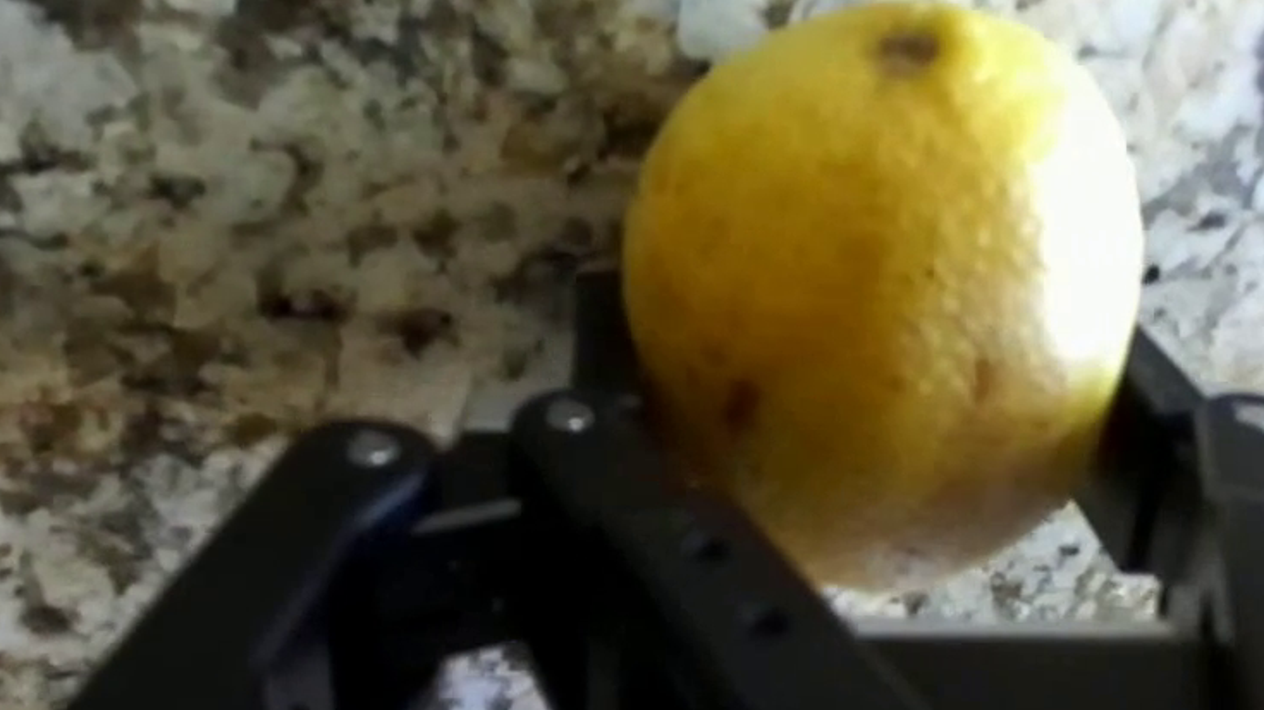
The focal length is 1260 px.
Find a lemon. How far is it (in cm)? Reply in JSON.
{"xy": [883, 258], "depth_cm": 12.4}
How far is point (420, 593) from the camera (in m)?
0.115
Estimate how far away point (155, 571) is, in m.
0.177
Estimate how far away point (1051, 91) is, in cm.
13.0
